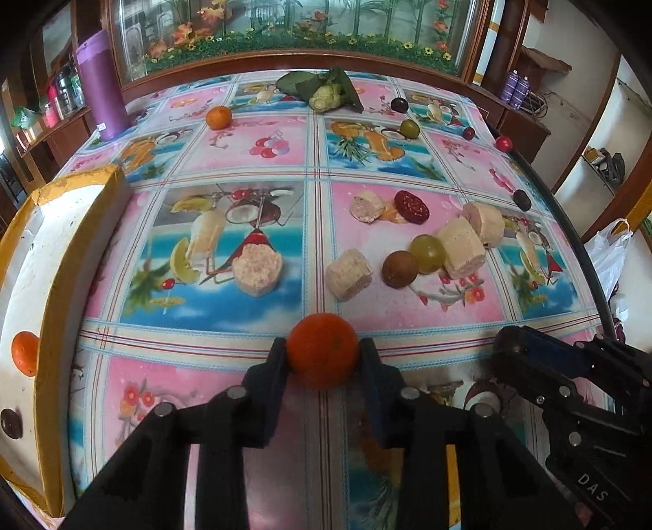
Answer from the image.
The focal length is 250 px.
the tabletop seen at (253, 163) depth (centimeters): 20.5
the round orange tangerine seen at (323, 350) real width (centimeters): 3.2
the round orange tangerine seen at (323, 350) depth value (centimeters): 10.2
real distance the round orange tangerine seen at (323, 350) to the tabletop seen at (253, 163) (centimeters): 18.2
